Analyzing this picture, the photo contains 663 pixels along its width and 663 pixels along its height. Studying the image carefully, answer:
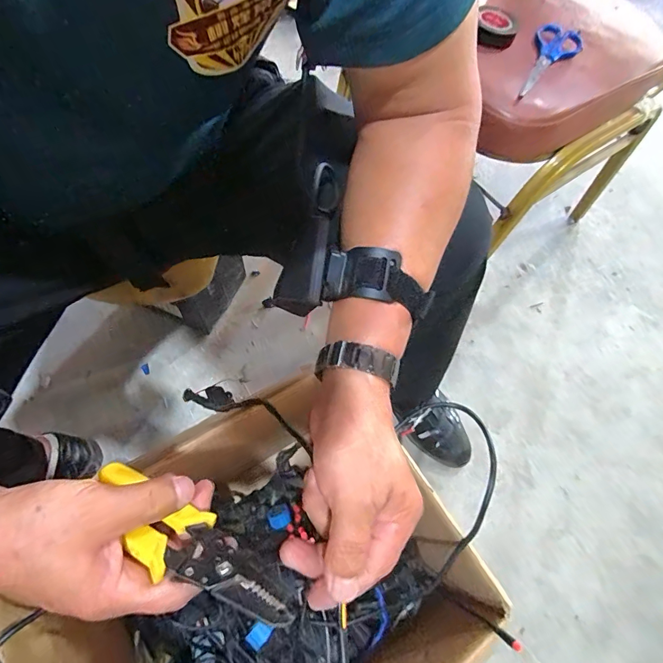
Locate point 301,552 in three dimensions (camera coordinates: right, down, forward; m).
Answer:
(-0.019, 0.144, 0.267)

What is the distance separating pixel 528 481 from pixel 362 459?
0.63m

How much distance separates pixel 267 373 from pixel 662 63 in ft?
2.48

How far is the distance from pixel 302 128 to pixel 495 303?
64.5cm

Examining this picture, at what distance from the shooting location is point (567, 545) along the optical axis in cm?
69.3

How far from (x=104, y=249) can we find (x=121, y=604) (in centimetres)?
33.0

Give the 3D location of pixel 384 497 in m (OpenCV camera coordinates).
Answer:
(0.030, 0.096, 0.236)

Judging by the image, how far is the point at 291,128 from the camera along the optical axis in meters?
0.40

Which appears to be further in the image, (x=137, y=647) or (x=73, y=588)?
(x=137, y=647)

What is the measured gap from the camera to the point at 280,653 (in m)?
0.49

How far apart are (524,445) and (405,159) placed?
662 mm

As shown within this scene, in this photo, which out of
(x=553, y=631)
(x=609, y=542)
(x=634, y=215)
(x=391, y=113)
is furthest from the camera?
(x=634, y=215)

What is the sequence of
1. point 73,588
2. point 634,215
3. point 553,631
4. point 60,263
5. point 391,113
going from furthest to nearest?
point 634,215 → point 553,631 → point 60,263 → point 391,113 → point 73,588

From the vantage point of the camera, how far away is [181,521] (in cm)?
27.4

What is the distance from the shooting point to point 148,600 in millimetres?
236

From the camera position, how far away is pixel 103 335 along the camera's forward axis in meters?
0.77

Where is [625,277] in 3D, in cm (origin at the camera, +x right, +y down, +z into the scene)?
(67.5, -12.3, 93.9)

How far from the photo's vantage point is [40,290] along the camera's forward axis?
390 millimetres

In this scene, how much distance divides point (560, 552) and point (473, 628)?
39.2 centimetres

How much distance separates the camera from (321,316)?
2.757 feet

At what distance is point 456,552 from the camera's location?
42.3 cm

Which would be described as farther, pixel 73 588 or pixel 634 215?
pixel 634 215
